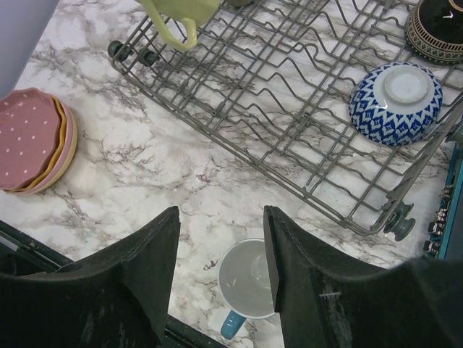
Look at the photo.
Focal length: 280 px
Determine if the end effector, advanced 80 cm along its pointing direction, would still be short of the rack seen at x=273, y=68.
nope

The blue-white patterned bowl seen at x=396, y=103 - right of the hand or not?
yep

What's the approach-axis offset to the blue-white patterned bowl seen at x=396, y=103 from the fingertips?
Approximately 8.3 in.

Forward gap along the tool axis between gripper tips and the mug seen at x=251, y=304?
0.4 in in the pointing direction.

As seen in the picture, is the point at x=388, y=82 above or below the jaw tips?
The point at x=388, y=82 appears above the jaw tips in the picture.

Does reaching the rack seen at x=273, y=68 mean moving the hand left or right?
Right for the rack seen at x=273, y=68.

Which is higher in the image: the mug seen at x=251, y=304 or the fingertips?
In the image, the fingertips appear higher than the mug seen at x=251, y=304.

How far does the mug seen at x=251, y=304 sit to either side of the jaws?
Maybe 1.0 in to the right.

